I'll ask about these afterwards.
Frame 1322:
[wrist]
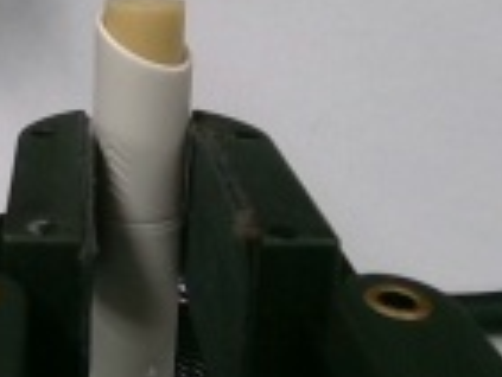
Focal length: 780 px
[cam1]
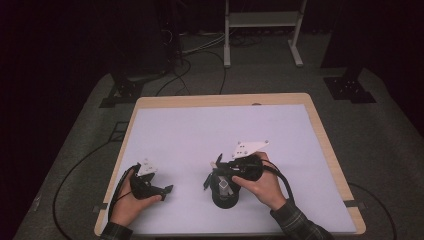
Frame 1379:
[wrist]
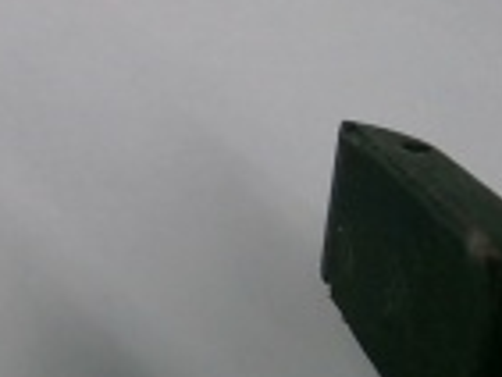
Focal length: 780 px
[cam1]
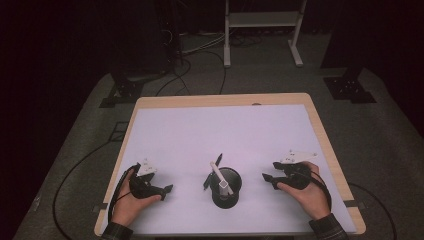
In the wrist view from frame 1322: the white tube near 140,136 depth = 95mm
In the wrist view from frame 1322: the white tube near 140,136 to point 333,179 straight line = 161mm
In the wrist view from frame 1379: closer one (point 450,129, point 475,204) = point 475,204
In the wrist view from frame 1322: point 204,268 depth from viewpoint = 90mm
